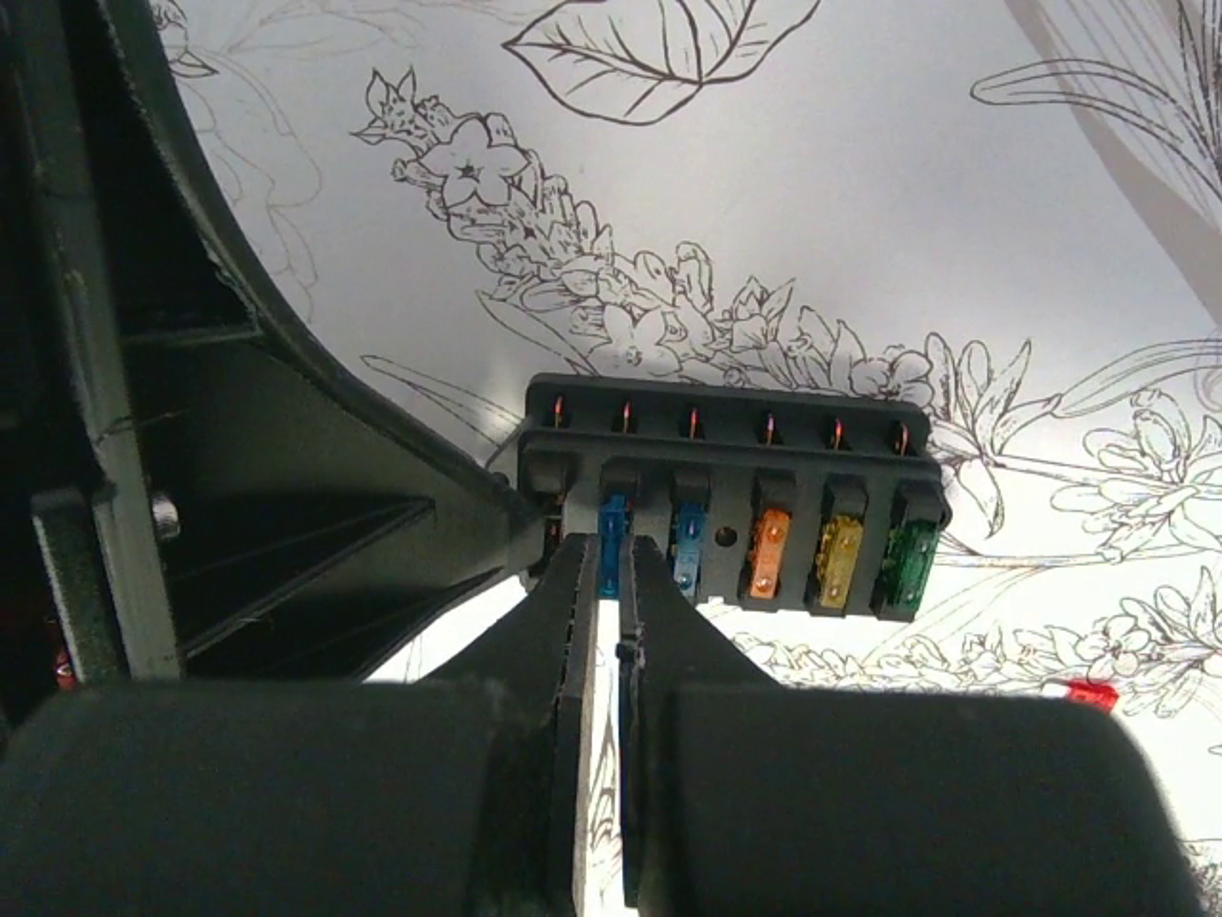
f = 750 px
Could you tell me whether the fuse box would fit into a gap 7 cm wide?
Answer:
yes
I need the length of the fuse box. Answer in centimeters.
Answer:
9.1
